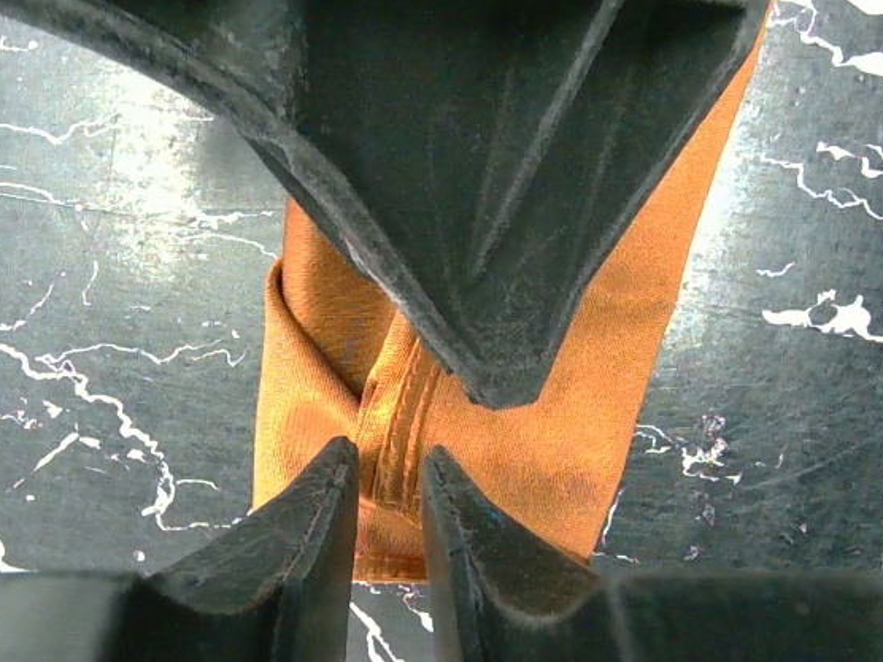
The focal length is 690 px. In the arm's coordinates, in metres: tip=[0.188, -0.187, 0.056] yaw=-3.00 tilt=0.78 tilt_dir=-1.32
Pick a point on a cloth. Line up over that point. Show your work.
Cloth: pixel (356, 384)
Where the gripper would land: (390, 445)
Error right in the image ≈ -0.010 m
Error up in the image ≈ 0.013 m
Image right, in the arm's axes = (cos(yaw), sin(yaw)) = (cos(-3.00), sin(-3.00)) = (-0.990, -0.141)
Image up, in the arm's axes = (-sin(yaw), cos(yaw)) = (0.141, -0.990)
Move = error right × image right + error up × image up = -0.010 × (-0.990, -0.141) + 0.013 × (0.141, -0.990) = (0.012, -0.011) m
Goal = tip + move = (0.188, -0.187) + (0.012, -0.011) = (0.200, -0.198) m
Distance to move = √(0.012² + (-0.011)²) = 0.016 m
Lined up already (within 0.02 m)? 0.016 < 0.02, so yes
